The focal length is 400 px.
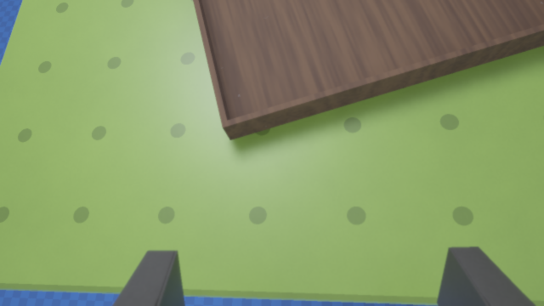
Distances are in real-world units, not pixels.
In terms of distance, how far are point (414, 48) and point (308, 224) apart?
0.089 m

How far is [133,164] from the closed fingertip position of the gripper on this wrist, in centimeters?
10.4

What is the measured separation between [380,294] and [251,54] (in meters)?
0.115

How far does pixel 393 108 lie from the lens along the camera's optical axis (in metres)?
0.165

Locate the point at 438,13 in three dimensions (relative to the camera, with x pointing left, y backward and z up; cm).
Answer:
(-7.4, -17.6, 6.2)

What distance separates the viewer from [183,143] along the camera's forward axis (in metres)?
0.174

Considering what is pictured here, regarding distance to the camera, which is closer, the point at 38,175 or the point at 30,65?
the point at 38,175

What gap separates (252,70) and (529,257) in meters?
0.130

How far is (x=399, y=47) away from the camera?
0.172 metres

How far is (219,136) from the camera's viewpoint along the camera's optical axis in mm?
173

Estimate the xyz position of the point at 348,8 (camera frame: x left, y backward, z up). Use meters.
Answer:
(-0.035, -0.184, 0.067)

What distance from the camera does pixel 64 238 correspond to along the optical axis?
0.544 feet

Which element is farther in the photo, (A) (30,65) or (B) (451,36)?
(A) (30,65)

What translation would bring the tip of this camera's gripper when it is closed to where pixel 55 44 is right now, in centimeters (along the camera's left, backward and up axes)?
(12.4, -10.5, 8.9)

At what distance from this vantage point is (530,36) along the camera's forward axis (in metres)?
0.156

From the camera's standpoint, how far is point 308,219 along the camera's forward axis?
0.503ft

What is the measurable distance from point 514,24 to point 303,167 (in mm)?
109

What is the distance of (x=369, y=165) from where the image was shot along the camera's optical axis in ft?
0.517

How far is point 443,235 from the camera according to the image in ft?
0.472

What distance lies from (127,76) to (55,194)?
0.064 m

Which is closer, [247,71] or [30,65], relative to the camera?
[247,71]

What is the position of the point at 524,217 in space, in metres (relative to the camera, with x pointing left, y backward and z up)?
(-0.091, -0.142, -0.023)

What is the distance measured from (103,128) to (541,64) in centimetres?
19.2

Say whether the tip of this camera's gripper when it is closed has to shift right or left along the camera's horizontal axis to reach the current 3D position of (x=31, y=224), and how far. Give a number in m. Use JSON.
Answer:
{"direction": "left", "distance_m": 0.114}
